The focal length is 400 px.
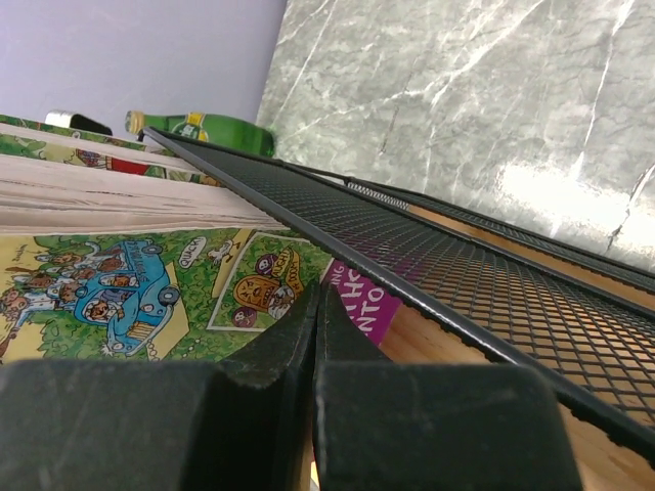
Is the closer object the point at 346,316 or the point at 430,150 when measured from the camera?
the point at 346,316

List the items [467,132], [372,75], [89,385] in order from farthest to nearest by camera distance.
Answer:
1. [372,75]
2. [467,132]
3. [89,385]

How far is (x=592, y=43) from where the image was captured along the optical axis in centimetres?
27.2

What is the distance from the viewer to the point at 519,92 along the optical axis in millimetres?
309

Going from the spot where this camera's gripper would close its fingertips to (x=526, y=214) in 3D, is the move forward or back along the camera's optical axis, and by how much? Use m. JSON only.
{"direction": "forward", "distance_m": 0.152}

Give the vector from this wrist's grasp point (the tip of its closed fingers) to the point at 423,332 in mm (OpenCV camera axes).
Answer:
(42, 19, 19)

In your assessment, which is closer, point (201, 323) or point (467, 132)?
point (201, 323)

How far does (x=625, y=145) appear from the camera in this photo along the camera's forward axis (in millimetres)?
255

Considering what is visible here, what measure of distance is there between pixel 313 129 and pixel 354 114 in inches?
2.89

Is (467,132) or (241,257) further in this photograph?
(467,132)

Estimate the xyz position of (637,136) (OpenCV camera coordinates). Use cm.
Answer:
(19.0, -6.7, 25.1)

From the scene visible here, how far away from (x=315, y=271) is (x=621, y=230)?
22.1 cm

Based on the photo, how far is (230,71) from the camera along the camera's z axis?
603 mm

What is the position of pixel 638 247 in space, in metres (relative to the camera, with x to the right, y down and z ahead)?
(0.189, 0.002, 0.248)

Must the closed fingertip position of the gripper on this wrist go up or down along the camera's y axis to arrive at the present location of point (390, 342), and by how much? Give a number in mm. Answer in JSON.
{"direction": "down", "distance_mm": 26}

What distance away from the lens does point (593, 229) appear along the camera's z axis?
0.268 meters

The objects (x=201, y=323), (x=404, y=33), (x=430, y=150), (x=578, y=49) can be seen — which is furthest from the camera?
(x=404, y=33)

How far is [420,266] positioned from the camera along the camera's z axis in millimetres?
96

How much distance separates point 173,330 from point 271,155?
47.7cm

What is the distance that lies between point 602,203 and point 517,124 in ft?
0.287

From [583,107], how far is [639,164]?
5.4cm

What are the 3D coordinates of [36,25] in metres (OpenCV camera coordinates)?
(-0.343, -0.250, 0.456)

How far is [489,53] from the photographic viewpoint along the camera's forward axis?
329 mm

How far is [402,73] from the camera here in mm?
400

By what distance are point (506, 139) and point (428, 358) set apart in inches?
8.70

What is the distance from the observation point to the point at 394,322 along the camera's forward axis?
0.587 feet

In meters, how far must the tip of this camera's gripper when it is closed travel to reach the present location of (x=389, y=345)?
0.051
